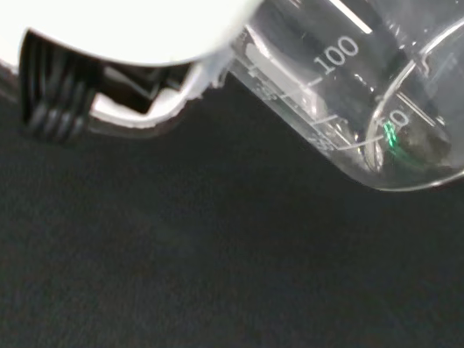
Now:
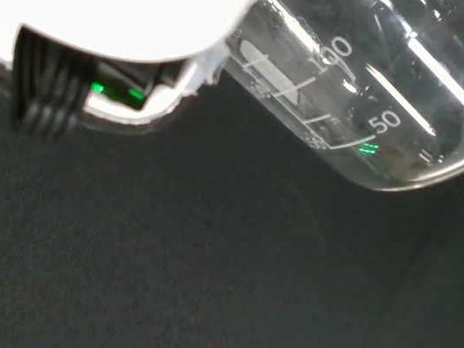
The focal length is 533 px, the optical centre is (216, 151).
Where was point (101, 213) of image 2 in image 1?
[119, 314]
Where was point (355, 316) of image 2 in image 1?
out of view
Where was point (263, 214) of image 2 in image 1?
[326, 314]
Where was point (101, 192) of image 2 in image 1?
[118, 287]
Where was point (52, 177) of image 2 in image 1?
[61, 270]
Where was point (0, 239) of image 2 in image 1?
[4, 347]
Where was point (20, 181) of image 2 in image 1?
[27, 277]
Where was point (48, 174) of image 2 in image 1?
[57, 266]
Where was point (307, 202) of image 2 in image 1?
[387, 298]
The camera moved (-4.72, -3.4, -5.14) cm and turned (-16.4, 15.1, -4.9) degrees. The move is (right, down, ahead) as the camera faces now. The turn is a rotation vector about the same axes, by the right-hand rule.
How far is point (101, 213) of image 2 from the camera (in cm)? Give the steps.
In image 1: (119, 314)
Lens distortion: small
Without the rotation = (119, 314) rotated by (16.4, -15.1, 4.9) degrees = (-38, 148)
Disparity in x = -38 - 101 = -139 px
Pixels from centre = -38 - 216 = -254 px
Depth = (focal length × move right - pixels from centre × move ahead) / disparity = (533 × (-4.72) - (-254) × (-5.14)) / (-139) = (-2515.76 - 1305.56) / (-139) = -3821.32 / (-139) = 27.5 cm
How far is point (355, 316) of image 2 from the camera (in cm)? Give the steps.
In image 1: out of view, so can't triangulate
Estimated depth ≈ 34.5 cm
